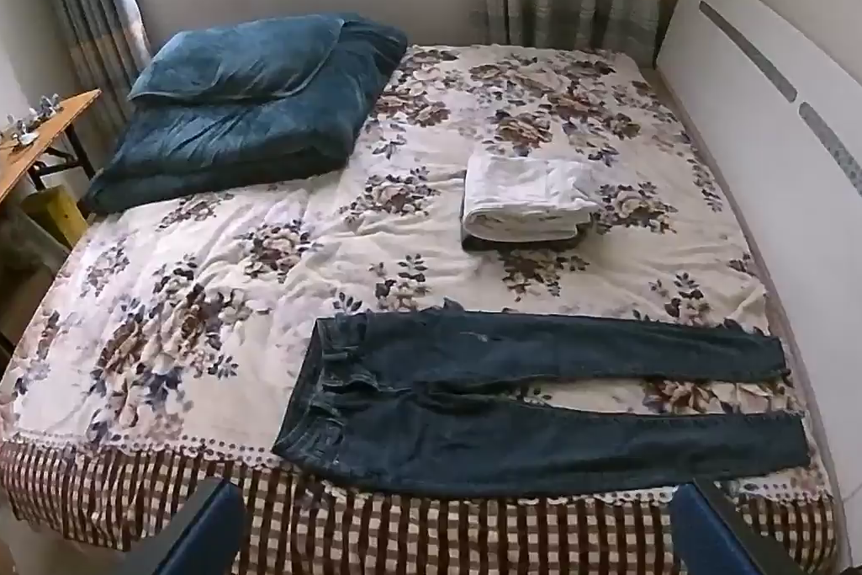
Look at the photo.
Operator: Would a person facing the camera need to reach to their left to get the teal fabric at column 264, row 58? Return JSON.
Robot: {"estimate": "no"}
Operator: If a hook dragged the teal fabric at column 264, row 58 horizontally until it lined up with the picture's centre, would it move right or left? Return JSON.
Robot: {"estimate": "right"}
